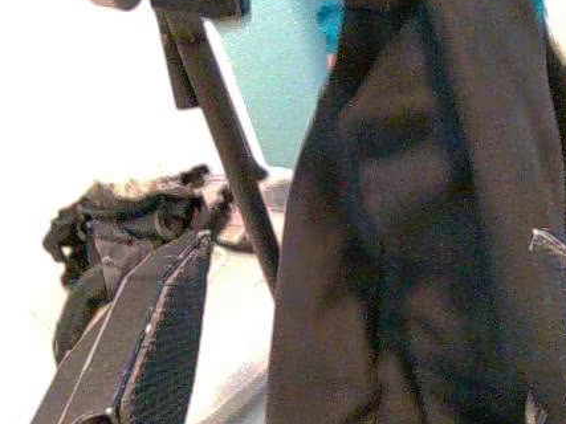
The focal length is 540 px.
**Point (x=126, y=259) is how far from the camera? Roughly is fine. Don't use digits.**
nine hundred thirteen millimetres

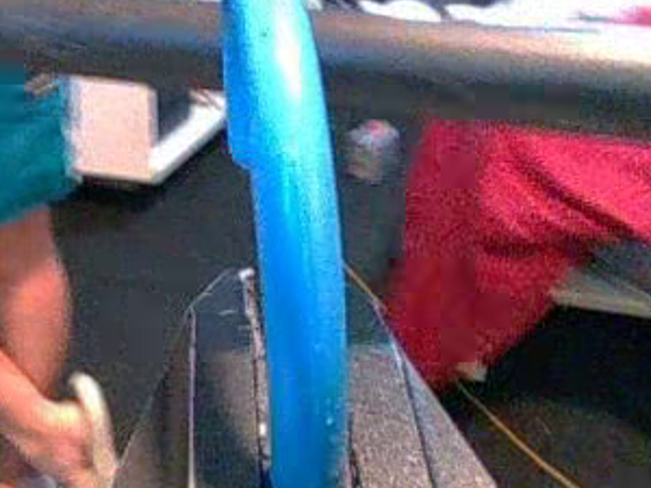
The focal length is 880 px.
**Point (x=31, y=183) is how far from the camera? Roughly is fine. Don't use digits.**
nine hundred fifty-three millimetres

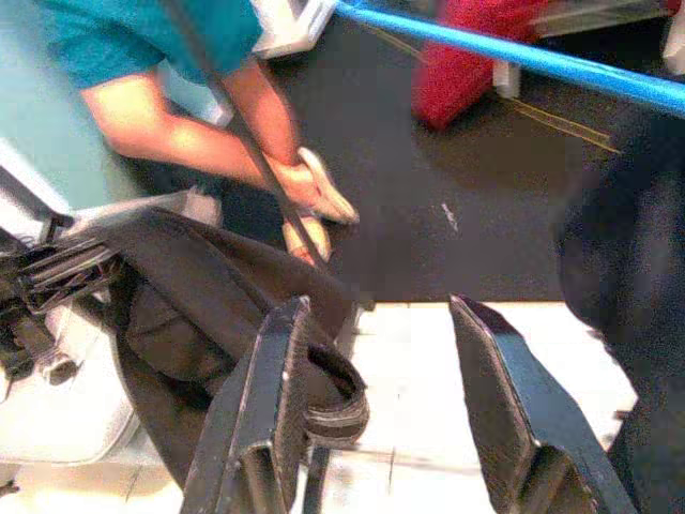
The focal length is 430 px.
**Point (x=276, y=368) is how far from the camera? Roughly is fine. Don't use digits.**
eighty-one millimetres

